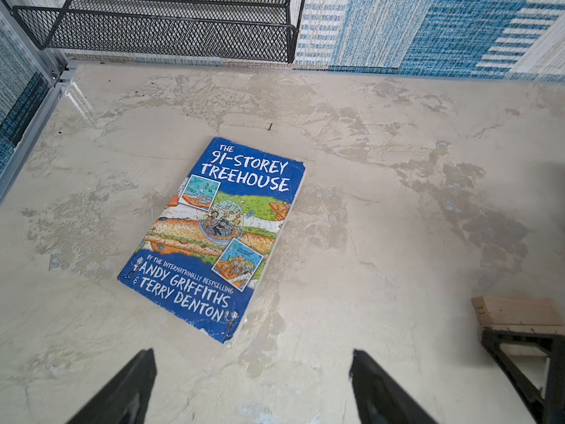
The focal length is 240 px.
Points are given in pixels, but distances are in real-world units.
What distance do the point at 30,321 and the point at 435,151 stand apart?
535 millimetres

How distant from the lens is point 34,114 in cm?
37.2

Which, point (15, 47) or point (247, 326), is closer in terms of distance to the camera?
point (247, 326)

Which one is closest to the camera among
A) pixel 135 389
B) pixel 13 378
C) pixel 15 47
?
pixel 135 389

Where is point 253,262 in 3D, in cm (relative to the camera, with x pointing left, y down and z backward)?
(3.0, 4.6, -23.9)

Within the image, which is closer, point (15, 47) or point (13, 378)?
point (13, 378)

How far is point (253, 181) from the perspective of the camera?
11.21 inches

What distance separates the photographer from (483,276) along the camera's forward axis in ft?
1.014

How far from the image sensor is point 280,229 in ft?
0.843

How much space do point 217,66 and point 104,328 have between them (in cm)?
40.2

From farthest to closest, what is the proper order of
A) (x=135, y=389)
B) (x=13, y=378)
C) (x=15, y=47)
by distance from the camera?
(x=15, y=47)
(x=13, y=378)
(x=135, y=389)

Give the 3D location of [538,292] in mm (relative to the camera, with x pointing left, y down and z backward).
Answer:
(-280, 82, -311)

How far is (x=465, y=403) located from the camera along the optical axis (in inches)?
9.91

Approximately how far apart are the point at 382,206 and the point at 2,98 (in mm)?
579

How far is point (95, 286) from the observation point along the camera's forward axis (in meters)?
0.239

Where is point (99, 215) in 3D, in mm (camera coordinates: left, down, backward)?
(222, 5, -270)

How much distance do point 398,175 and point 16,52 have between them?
2.033 ft

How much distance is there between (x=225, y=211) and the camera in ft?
0.872

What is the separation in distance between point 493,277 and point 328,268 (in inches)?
7.40

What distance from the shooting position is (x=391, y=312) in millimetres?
275

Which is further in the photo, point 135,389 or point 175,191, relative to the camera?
point 175,191

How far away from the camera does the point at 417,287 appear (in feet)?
0.956

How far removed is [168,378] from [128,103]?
357 mm
